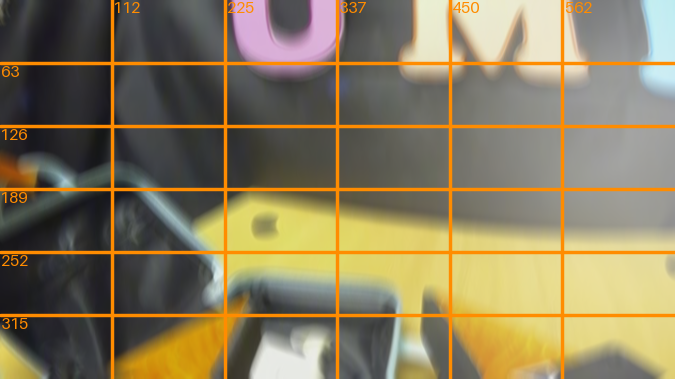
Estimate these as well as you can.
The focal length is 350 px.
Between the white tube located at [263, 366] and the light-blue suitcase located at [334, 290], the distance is 15 cm.
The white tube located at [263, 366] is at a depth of 36 cm.
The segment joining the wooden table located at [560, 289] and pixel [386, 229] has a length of 39 cm.
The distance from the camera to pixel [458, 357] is 10 cm.
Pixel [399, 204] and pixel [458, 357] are 67 cm apart.
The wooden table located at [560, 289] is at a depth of 48 cm.
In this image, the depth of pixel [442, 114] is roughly 64 cm.
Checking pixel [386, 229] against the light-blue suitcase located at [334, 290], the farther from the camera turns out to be pixel [386, 229].
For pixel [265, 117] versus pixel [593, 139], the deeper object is pixel [265, 117].
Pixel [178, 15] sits 70 cm from the camera.
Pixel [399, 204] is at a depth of 76 cm.
